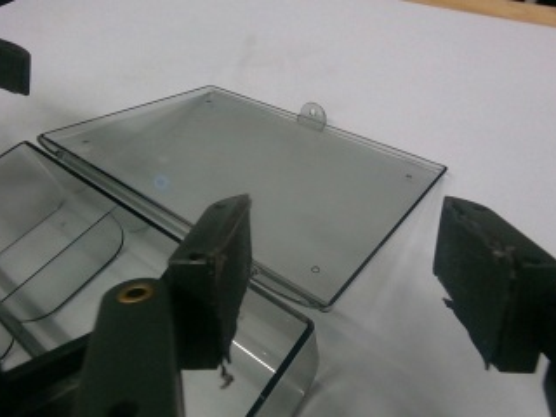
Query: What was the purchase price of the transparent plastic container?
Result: The purchase price cannot be determined from the photograph.
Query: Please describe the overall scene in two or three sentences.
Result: A transparent plastic container with a hinged lid lies open on a white surface. The lid is flat and has a small rounded tab on its far edge, while curved shapes are visible within the container. Dark gripper fingers extend into the view in the foreground.
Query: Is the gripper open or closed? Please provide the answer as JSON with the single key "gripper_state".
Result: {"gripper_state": "open"}
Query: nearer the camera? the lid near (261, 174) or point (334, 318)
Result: Point (334, 318)
